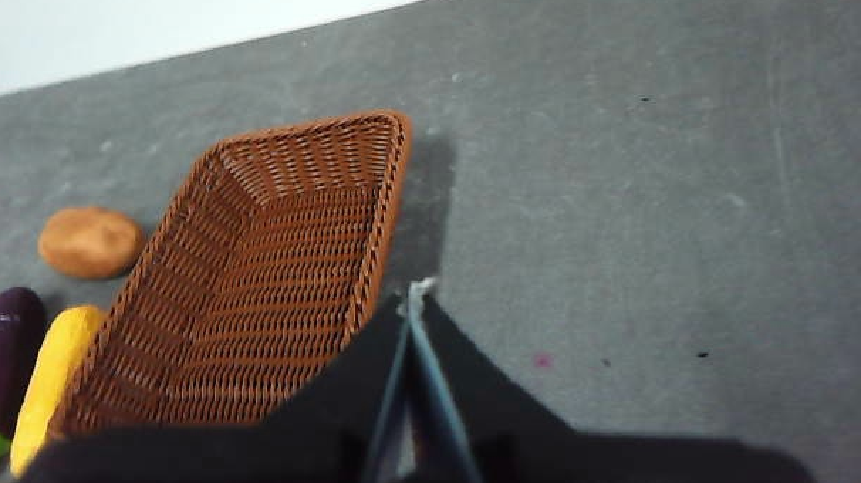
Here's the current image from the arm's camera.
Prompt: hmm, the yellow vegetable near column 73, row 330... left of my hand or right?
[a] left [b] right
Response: a

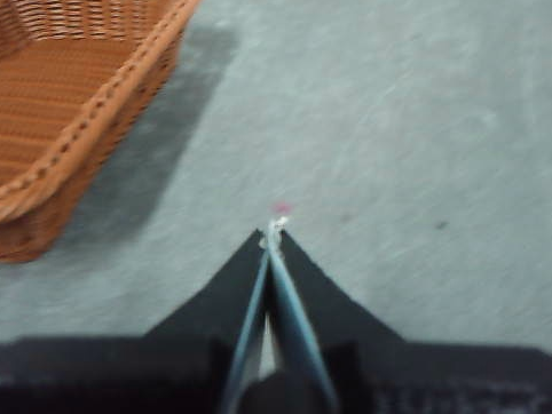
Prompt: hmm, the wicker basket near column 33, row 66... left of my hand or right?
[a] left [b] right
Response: a

